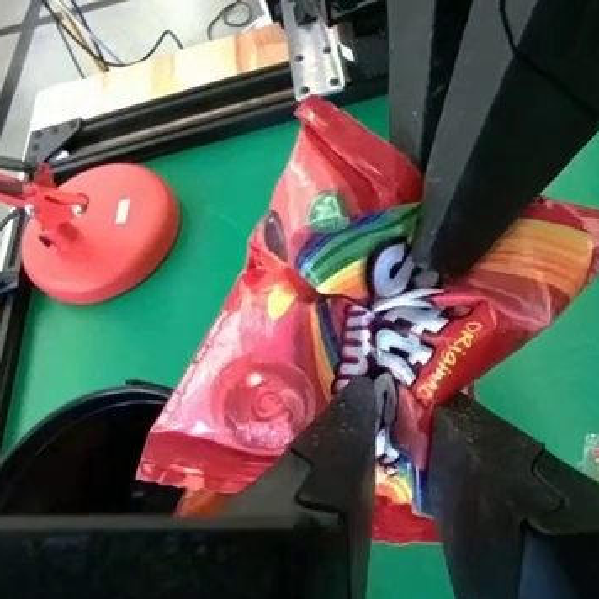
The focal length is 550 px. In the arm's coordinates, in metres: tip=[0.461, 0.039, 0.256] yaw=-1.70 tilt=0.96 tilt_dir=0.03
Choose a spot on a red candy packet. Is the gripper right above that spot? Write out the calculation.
Red candy packet: at (339, 313)
Where the gripper would land: (400, 402)
Error right in the picture: about -0.009 m
Error up in the picture: about 0.012 m
Picture right, in the arm's axes = (cos(yaw), sin(yaw)) = (cos(-1.70), sin(-1.70)) = (-0.129, -0.992)
Picture up, in the arm's axes = (-sin(yaw), cos(yaw)) = (0.992, -0.129)
Move = error right * picture right + error up * picture up = -0.009 * (-0.129, -0.992) + 0.012 * (0.992, -0.129) = (0.013, 0.007) m
New position = tip + move = (0.461, 0.039) + (0.013, 0.007) = (0.474, 0.046) m
Length of the move = sqrt(0.013^2 + 0.007^2) = 0.015 m
Lined up (within 0.02 m)? 0.015 < 0.02, so yes
